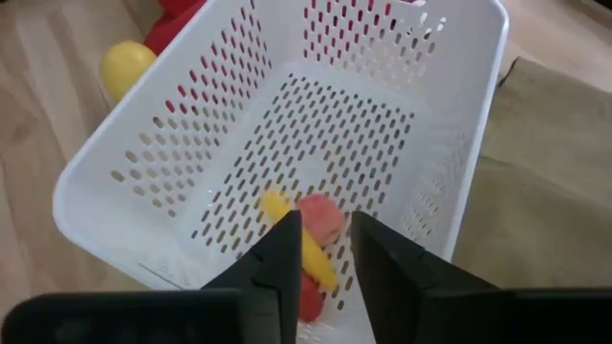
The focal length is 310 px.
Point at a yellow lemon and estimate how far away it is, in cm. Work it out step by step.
Position in the image: (128, 58)
Endpoints: (105, 86), (140, 44)
Size in the image = sqrt((140 - 105)^2 + (86 - 44)^2) = 55 px
Physical size: about 4.0 cm
Depth = focal length * physical size / size in the image = 310 * 4.0 / 55 = 22.5 cm
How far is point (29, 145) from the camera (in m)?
0.24
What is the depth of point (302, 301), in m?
0.17
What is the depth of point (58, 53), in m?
0.28
